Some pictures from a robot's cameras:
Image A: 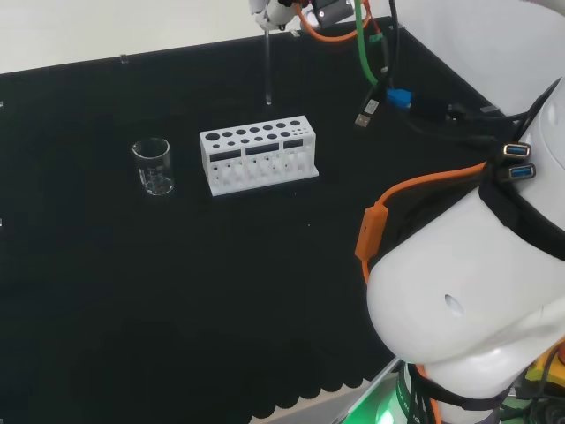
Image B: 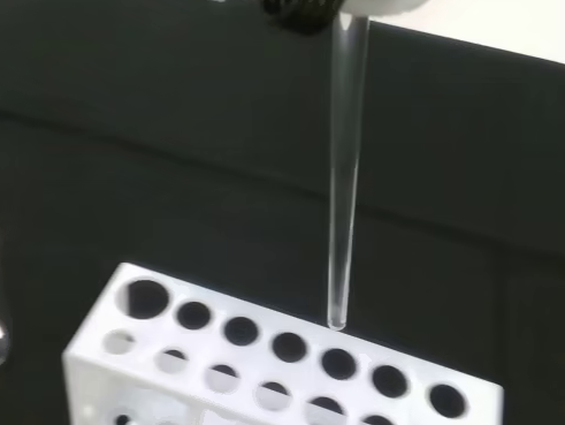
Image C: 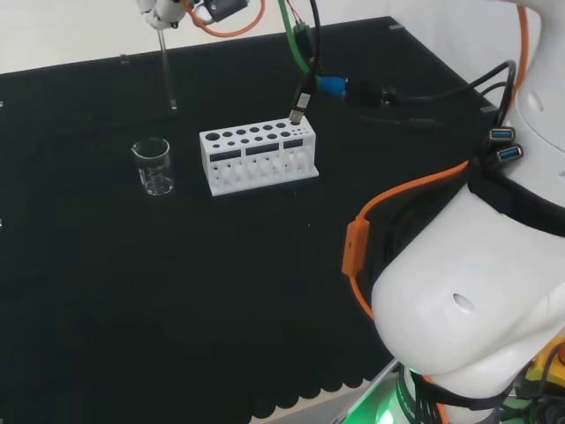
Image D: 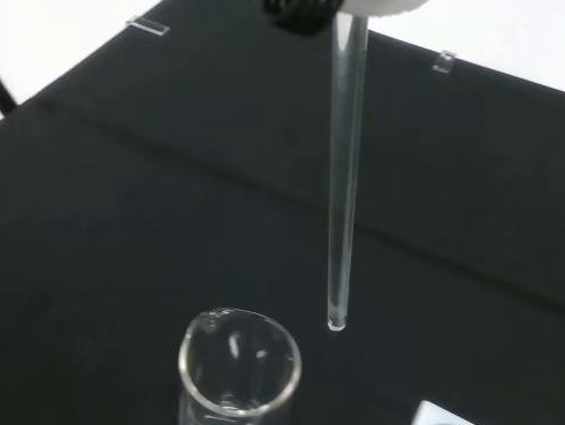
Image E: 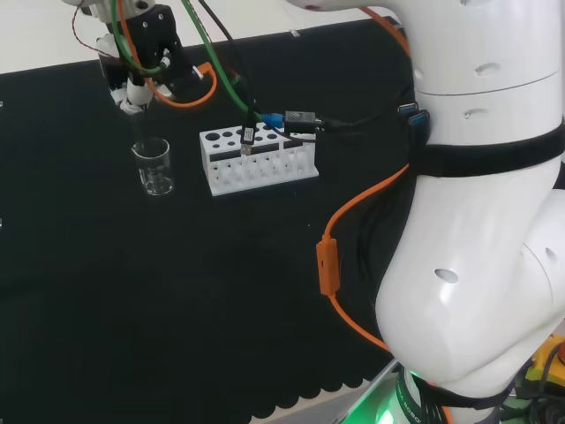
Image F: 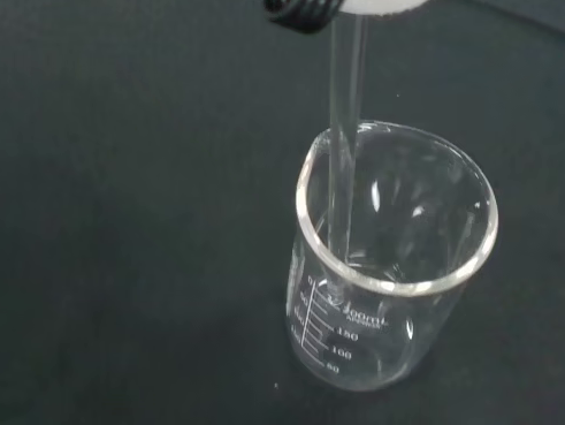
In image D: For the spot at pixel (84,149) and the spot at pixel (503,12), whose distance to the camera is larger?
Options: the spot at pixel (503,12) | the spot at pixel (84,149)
the spot at pixel (503,12)
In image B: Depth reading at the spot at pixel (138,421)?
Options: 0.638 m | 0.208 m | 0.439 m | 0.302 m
0.439 m
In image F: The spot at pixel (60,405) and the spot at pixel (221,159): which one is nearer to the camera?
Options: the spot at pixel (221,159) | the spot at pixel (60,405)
the spot at pixel (60,405)
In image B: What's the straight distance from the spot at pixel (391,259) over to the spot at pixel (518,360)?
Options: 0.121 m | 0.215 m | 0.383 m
0.121 m
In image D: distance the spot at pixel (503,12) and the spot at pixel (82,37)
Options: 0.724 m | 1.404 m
1.404 m
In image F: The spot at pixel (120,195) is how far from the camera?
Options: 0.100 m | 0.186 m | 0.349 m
0.349 m
